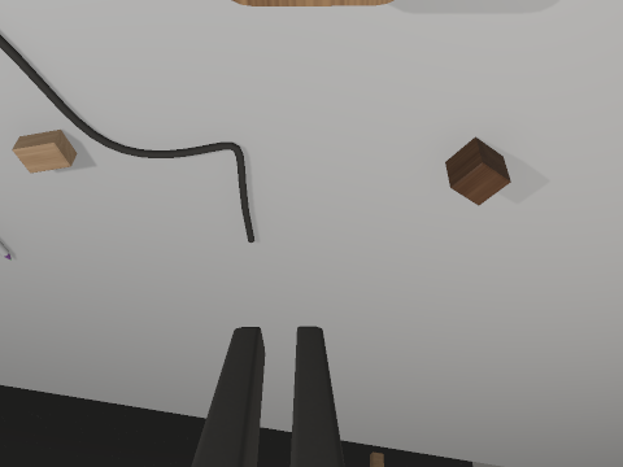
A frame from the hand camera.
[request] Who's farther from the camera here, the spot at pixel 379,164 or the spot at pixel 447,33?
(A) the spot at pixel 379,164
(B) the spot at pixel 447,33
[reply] (A) the spot at pixel 379,164
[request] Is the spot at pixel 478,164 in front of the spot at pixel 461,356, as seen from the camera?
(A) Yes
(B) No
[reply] (A) Yes
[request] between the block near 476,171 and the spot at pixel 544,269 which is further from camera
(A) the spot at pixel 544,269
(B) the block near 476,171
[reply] (A) the spot at pixel 544,269
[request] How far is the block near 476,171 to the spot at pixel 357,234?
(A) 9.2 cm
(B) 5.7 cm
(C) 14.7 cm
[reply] (C) 14.7 cm
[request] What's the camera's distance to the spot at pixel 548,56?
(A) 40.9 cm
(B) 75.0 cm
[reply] (A) 40.9 cm
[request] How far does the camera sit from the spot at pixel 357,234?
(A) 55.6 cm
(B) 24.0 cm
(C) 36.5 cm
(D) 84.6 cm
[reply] (A) 55.6 cm
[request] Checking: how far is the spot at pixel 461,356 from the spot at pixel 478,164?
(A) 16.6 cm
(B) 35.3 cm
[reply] (B) 35.3 cm
